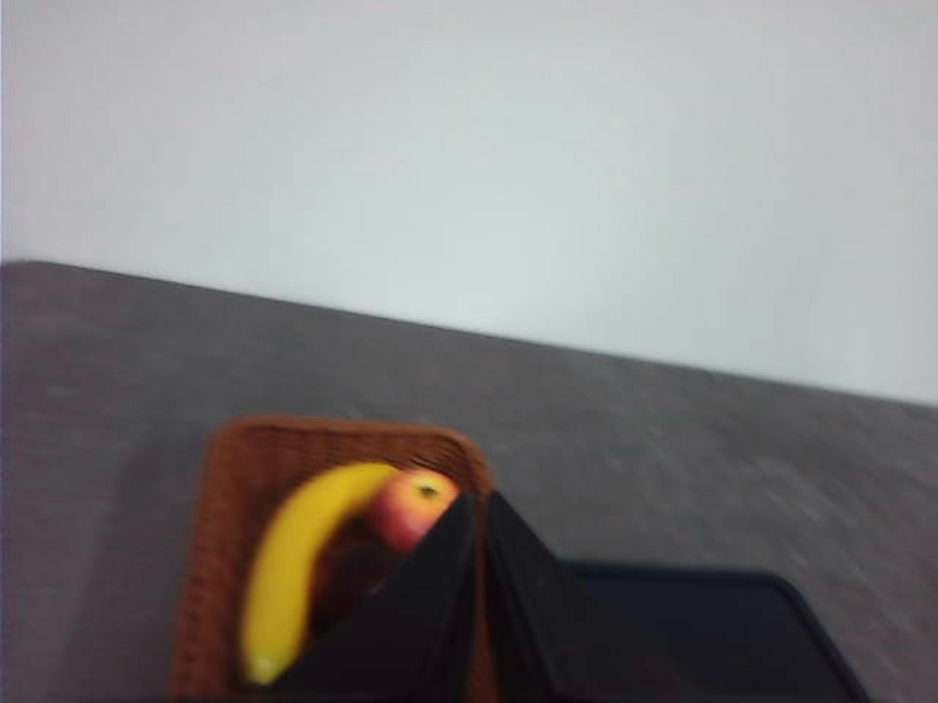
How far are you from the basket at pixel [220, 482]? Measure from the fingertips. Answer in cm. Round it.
The distance from the fingertips to the basket at pixel [220, 482] is 34 cm.
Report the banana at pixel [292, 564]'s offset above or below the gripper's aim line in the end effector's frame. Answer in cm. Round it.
In the gripper's frame, the vertical correction needed to align with the banana at pixel [292, 564] is 18 cm down.
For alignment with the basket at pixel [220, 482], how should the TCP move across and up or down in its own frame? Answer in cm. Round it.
The sideways and vertical offset from the gripper's axis to the basket at pixel [220, 482] is 16 cm left and 15 cm down.
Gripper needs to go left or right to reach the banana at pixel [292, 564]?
To grasp the banana at pixel [292, 564], the jaws have to slide left.
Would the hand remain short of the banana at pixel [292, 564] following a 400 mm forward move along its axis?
No
